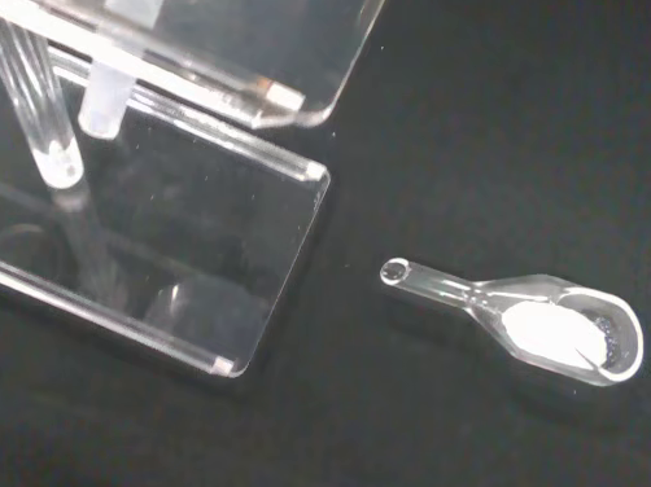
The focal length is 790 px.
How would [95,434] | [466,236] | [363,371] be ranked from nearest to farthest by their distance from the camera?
[95,434] < [363,371] < [466,236]

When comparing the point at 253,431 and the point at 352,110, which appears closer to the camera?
the point at 253,431

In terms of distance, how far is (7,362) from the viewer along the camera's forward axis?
11.40 inches

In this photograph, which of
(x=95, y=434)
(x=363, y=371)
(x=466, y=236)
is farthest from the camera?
(x=466, y=236)

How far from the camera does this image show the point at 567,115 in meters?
0.365

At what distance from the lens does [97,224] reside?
31.1 cm

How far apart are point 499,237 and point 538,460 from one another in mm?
91

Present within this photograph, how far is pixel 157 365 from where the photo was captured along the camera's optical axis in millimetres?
297

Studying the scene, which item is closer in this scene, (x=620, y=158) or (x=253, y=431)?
(x=253, y=431)

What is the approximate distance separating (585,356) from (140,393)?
17.4 centimetres

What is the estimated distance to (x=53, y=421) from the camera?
285 millimetres

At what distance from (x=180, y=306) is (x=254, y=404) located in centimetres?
4.8

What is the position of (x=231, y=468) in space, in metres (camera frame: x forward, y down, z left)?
(0.290, 0.082, 0.034)

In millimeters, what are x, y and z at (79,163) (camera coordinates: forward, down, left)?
(319, -32, 99)

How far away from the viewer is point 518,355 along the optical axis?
0.320m

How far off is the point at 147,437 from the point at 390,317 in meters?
0.104

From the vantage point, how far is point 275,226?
0.323m

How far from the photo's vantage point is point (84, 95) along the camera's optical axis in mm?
327

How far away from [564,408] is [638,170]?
11.6cm

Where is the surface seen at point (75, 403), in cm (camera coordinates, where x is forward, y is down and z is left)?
(28.8, 5.8, 9.1)

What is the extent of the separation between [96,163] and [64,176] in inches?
0.54

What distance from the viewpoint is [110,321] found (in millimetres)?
300
